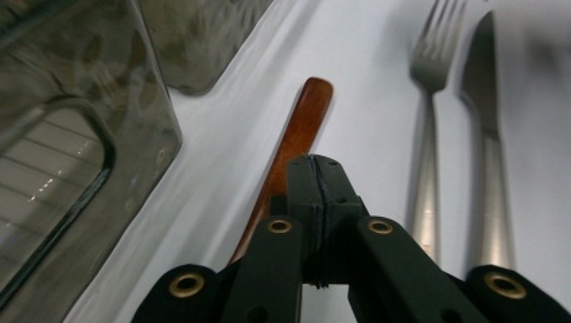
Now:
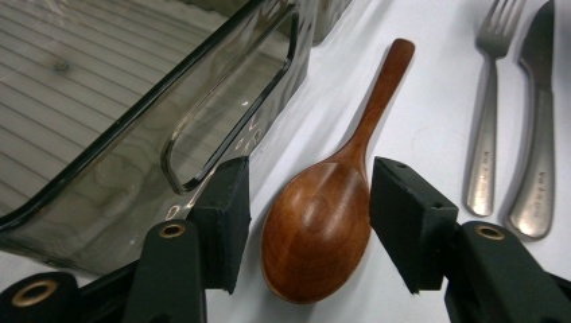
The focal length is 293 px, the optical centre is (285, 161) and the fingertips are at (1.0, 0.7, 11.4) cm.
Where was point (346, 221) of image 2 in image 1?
out of view
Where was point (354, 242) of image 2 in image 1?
out of view
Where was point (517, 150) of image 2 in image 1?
[466, 229]
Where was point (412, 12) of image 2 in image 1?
[332, 36]
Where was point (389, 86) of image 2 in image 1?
[296, 155]
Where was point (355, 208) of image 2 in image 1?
out of view
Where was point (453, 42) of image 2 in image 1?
[381, 74]
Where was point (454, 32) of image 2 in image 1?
[383, 60]
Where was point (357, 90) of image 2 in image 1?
[255, 163]
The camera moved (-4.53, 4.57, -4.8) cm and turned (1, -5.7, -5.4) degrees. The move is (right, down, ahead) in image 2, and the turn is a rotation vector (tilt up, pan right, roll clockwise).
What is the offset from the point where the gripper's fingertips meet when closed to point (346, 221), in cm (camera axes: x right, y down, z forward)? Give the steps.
Same point in image 1: out of view, so can't triangulate
Estimated depth ≈ 10.7 cm
Right of the camera = (x - centre x) · depth / focal length = (346 - 285) · 10.7 / 293 = 2.2 cm
Down from the camera = (y - centre y) · depth / focal length = (221 - 161) · 10.7 / 293 = 2.2 cm
Offset = (right, down, depth) - fingertips = (2.2, 2.2, 10.7) - (1.0, 0.7, 11.4) = (1.2, 1.5, -0.7) cm
Would closing now pinch that exact spot? maybe
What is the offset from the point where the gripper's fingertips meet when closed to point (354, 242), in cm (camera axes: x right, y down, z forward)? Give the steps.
Same point in image 1: out of view, so can't triangulate
Estimated depth ≈ 10.5 cm
Right of the camera = (x - centre x) · depth / focal length = (354 - 285) · 10.5 / 293 = 2.5 cm
Down from the camera = (y - centre y) · depth / focal length = (242 - 161) · 10.5 / 293 = 2.9 cm
Offset = (right, down, depth) - fingertips = (2.5, 2.9, 10.5) - (1.0, 0.7, 11.4) = (1.5, 2.2, -0.9) cm
Would closing now pinch that exact spot? no
